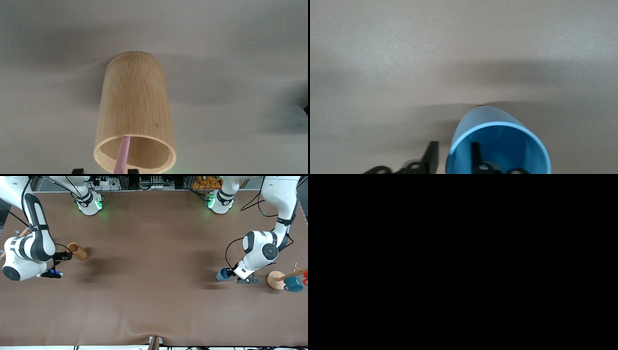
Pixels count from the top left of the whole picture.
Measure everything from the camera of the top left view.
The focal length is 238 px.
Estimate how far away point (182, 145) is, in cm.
43.3
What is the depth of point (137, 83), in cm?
26.1
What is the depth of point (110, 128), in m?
0.218
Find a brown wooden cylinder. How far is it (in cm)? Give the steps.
Pixel: (135, 112)
Edges: (99, 109), (171, 118)
Size in pixels = √((171 - 99)² + (118 - 109)²) = 73 px
True size ≈ 7.6 cm
Distance = focal length × true size / size in pixels = 238 × 7.6 / 73 = 24.8 cm
